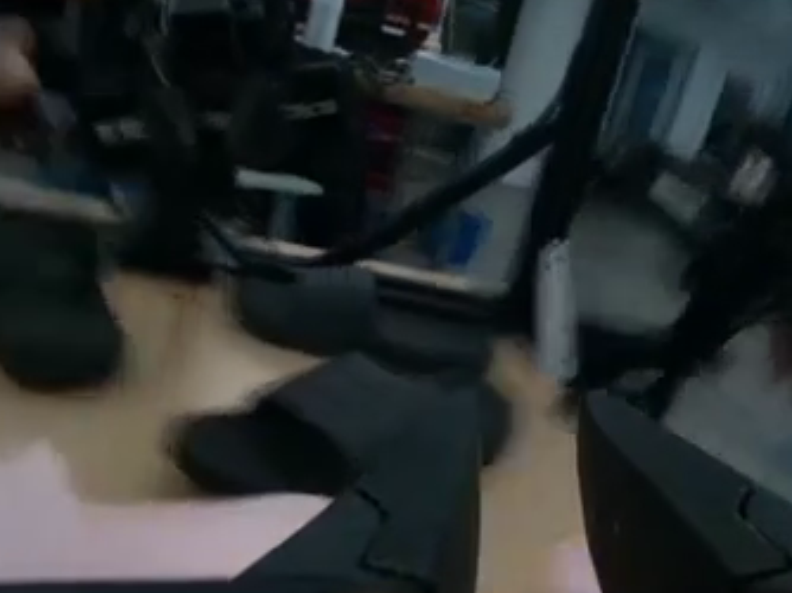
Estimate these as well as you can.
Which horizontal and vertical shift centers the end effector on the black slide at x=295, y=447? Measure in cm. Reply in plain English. 10.4 cm left and 17.0 cm down in the end effector's frame.
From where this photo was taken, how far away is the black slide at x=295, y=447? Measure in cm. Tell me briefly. Maybe 43.1 cm.
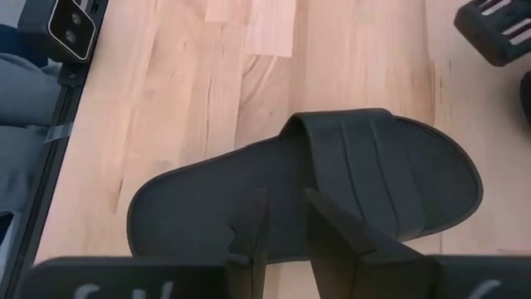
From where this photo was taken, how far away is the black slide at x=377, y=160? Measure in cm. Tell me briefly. Maybe 18.3 cm.
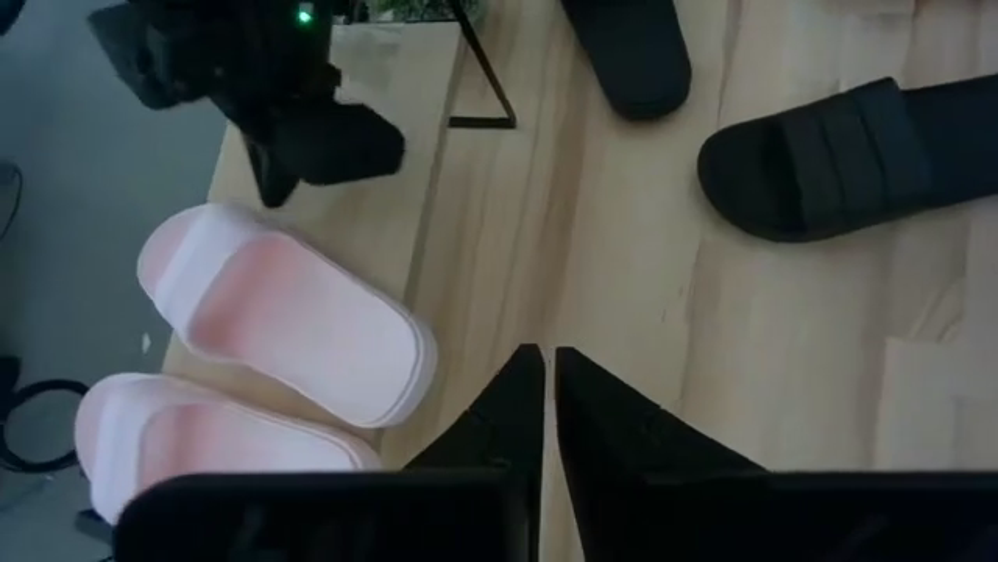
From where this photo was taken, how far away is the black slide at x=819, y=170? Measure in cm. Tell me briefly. Maybe 36.3 cm.
